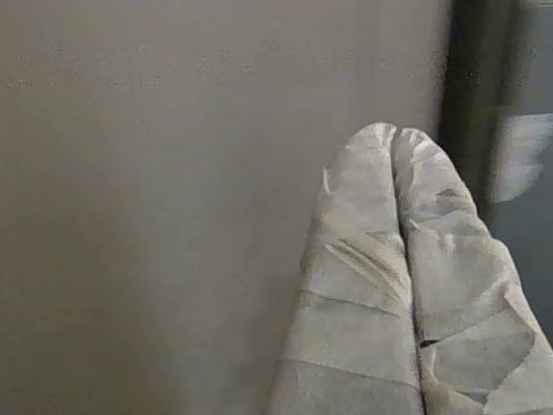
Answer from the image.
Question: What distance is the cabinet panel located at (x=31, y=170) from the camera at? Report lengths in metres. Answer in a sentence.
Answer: The camera sees the cabinet panel located at (x=31, y=170) at a depth of 0.56 metres.

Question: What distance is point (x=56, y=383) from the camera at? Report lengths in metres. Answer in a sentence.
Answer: The camera sees point (x=56, y=383) at a depth of 0.74 metres.

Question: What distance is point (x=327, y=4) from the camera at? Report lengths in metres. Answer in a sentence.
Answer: The camera sees point (x=327, y=4) at a depth of 0.50 metres.

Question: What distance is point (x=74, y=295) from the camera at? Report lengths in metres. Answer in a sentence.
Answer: The camera sees point (x=74, y=295) at a depth of 0.65 metres.

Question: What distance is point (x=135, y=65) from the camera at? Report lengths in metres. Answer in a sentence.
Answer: The camera sees point (x=135, y=65) at a depth of 0.51 metres.

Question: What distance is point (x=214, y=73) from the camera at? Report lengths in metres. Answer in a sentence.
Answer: The camera sees point (x=214, y=73) at a depth of 0.53 metres.

